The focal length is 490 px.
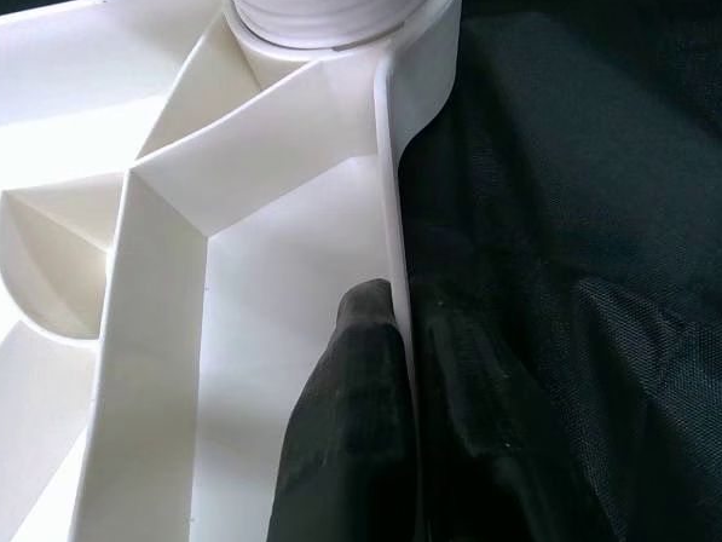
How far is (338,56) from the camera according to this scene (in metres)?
0.107

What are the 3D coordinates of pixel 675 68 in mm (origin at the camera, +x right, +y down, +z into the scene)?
(85, -55, 132)

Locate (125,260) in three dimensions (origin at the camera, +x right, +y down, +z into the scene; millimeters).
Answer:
(-54, -2, 113)

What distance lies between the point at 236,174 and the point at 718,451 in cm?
12.5

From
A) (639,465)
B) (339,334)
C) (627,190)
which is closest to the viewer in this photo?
(339,334)

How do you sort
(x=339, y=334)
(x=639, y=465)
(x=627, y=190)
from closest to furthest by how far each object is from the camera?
(x=339, y=334), (x=639, y=465), (x=627, y=190)

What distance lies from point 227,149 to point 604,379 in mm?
103

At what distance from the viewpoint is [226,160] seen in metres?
0.128

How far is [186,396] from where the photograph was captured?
4.80 inches

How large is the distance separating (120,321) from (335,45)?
7.6 centimetres

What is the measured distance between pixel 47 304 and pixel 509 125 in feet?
0.437

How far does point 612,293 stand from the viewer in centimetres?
11.0

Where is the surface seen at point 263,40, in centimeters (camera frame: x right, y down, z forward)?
(-2.4, -5.5, 11.7)

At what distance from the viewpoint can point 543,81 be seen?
139mm

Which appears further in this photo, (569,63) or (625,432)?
(569,63)

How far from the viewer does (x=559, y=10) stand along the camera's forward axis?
0.148 m

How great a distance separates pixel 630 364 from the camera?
4.05 inches

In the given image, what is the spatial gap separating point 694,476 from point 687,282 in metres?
0.040

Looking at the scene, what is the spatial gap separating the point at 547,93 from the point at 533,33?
0.024 m

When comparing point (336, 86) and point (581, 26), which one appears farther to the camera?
point (581, 26)

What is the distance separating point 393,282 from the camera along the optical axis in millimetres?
80

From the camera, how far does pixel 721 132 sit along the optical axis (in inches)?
4.77

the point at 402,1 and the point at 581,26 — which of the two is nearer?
the point at 402,1
